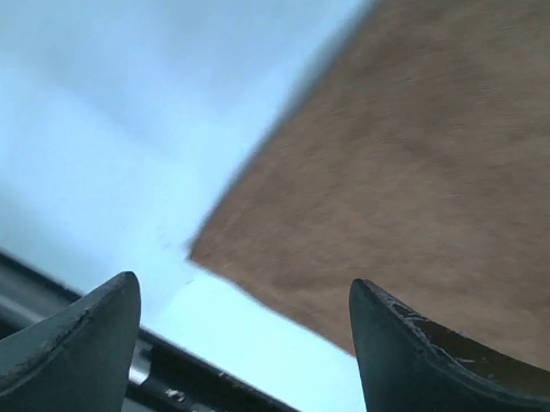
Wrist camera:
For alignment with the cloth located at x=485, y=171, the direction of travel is right.
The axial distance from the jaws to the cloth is 6.7 cm.
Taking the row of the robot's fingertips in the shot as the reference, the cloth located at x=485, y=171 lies above it.
